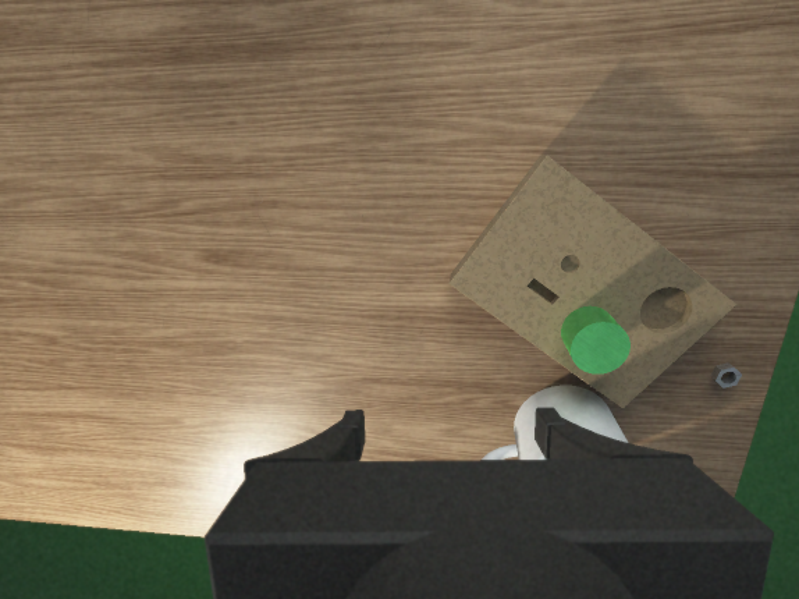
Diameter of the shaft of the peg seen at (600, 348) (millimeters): 37 mm
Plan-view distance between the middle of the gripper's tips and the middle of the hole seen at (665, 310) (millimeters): 142 mm
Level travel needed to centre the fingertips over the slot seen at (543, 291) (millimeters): 59 mm
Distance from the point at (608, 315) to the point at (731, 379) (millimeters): 133 mm
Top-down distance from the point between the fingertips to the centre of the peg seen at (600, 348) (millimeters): 95 mm
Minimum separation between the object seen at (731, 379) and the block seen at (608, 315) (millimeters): 45 mm
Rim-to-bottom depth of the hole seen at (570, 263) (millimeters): 4 mm
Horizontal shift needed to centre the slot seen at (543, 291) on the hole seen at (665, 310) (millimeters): 84 mm
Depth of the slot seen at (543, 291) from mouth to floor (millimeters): 6 mm
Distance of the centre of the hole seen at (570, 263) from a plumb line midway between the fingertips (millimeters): 78 mm
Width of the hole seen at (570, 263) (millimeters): 13 mm
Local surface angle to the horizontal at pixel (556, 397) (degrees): 90°
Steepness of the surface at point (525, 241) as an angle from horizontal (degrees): 0°
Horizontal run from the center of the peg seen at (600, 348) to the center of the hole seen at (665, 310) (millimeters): 53 mm
